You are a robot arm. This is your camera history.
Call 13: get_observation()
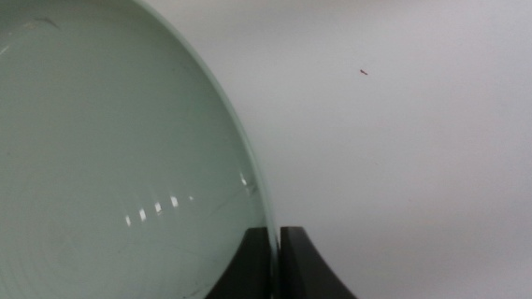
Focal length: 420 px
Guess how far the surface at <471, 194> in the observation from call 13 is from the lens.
0.212 m
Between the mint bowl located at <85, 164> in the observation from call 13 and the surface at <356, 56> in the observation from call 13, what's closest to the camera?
The mint bowl located at <85, 164> in the observation from call 13
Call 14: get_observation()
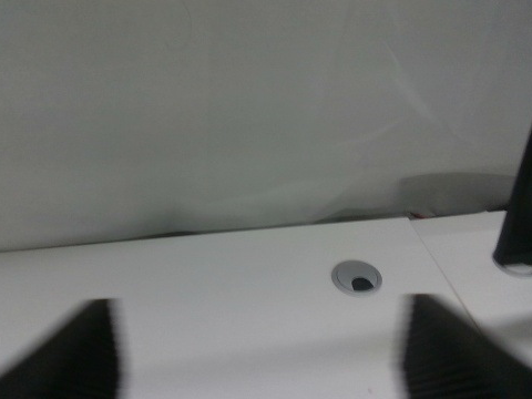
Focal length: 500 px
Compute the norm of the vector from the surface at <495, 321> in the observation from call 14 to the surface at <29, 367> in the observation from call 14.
0.554 m
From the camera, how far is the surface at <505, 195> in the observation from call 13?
0.211 m
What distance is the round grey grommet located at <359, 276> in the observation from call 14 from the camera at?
0.591 m
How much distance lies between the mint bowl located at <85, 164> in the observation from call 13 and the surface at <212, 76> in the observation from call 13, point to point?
0.082 m
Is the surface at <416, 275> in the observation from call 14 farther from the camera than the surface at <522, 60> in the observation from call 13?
Yes
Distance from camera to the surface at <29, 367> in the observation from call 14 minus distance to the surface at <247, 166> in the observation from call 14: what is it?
-0.543 m
